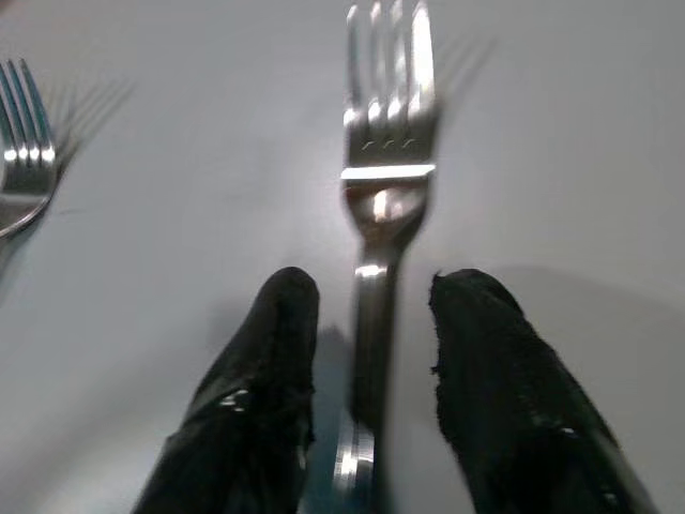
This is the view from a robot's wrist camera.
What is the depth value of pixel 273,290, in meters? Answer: The depth is 0.087 m.
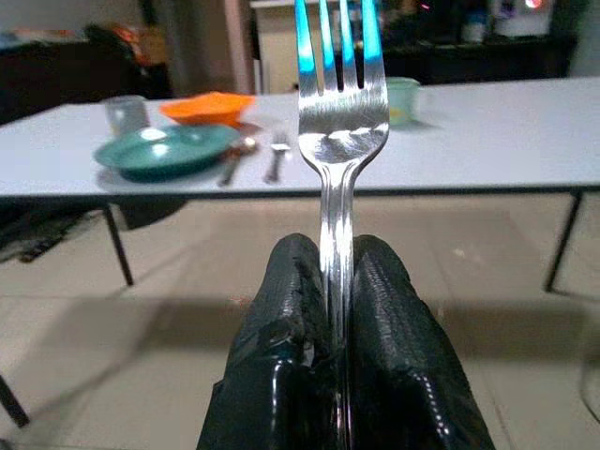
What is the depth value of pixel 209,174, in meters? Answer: The depth is 0.541 m.
